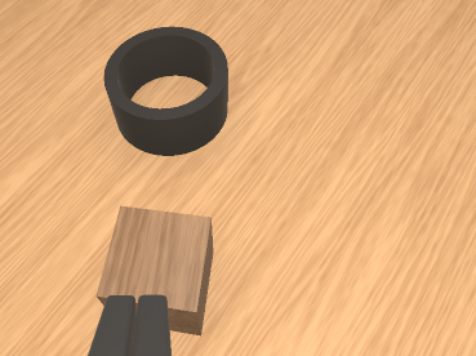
Based on this wrist cam shot, is point (81, 326) left of where the TCP is now? True or false?
True.
From the tips of the fingers, how far forward along the approach axis is the roll of tape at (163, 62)? Use a full sentence.
For the fingertips to be even with the roll of tape, the arm must advance 33.0 cm.
How far does the arm still need to advance before the fingertips are even with the cube? Use a full sentence.
Measured along the approach axis, the fingertips are short of the cube by 14.8 cm.
Robot self-check: advance 8.1 cm in gripper direction; still short of point (81, 326)? True or false?
True.
